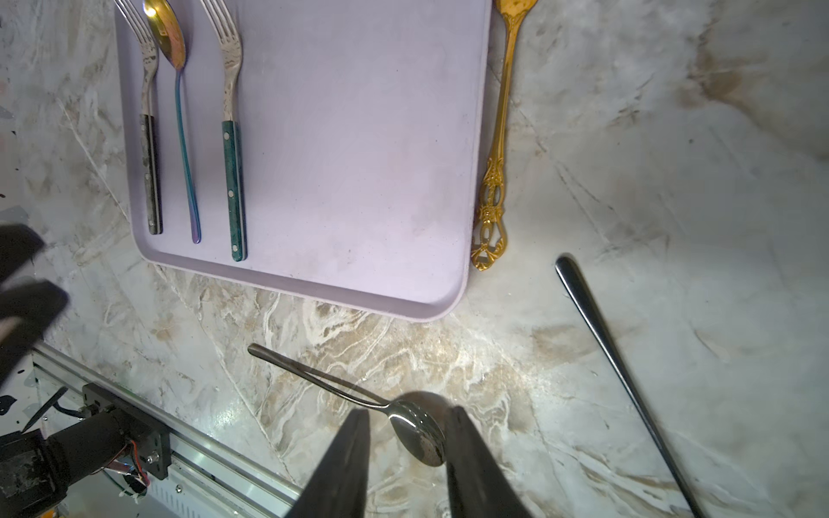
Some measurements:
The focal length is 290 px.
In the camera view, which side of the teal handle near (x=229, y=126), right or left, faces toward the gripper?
right
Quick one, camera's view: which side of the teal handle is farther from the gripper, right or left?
left
